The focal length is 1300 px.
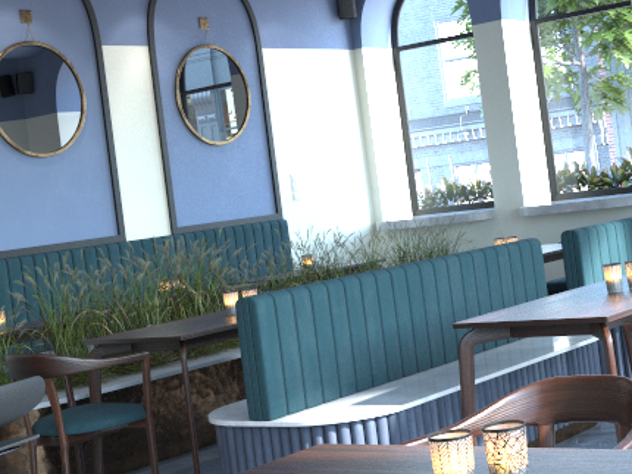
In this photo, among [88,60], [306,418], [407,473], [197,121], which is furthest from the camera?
[197,121]

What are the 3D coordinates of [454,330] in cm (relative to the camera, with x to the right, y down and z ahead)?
(67, 45, 625)

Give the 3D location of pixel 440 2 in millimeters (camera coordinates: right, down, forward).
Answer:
(1192, -2270, 12458)

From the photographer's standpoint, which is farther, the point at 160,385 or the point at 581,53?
the point at 581,53

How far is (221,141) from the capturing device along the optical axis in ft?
36.6

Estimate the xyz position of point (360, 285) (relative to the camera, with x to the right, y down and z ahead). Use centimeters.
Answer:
(20, 21, 575)

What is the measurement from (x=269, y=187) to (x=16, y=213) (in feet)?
8.59

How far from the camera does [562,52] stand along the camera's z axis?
38.2 ft

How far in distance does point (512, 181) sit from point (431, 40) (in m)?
1.84

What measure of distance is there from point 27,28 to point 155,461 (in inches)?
185

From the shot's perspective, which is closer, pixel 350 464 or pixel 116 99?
pixel 350 464

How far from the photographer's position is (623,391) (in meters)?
3.11

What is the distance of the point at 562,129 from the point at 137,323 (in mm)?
5463

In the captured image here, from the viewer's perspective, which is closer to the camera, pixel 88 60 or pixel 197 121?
pixel 88 60

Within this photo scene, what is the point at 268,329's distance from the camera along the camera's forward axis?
17.4ft

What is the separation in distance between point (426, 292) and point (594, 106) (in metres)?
5.91

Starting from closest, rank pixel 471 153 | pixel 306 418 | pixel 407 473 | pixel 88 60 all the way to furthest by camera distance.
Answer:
pixel 407 473 → pixel 306 418 → pixel 88 60 → pixel 471 153

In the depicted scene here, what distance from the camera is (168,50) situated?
10804 millimetres

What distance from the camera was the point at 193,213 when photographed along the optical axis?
35.7 ft

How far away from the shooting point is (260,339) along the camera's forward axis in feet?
17.3

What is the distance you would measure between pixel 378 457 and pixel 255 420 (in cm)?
260

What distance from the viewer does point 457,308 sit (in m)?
6.27

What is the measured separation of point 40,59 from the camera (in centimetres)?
984
